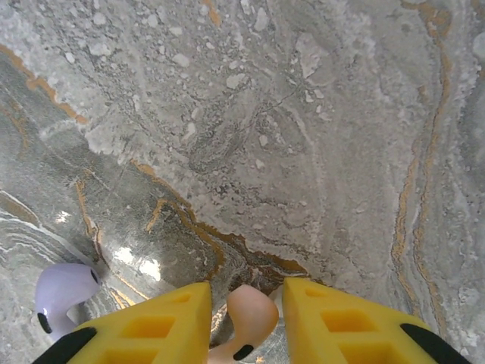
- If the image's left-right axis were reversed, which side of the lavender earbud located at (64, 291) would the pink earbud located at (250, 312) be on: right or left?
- left
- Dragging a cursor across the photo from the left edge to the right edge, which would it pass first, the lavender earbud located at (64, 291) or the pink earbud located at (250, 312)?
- the lavender earbud
